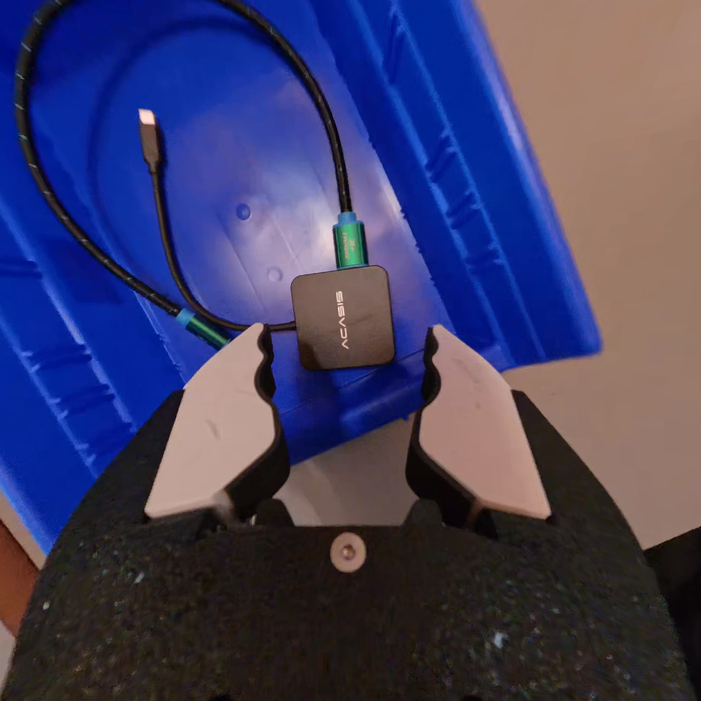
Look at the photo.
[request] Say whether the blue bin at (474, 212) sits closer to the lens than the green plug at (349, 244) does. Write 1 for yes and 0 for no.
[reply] 1
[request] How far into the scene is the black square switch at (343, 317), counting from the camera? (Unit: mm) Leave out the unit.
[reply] 181
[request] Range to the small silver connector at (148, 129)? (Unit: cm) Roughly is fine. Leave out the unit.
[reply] 18
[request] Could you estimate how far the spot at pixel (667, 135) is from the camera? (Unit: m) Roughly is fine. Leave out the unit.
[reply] 0.18
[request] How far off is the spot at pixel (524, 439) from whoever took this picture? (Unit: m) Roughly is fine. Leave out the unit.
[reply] 0.07
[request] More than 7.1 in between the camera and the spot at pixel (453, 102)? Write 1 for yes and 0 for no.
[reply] 0
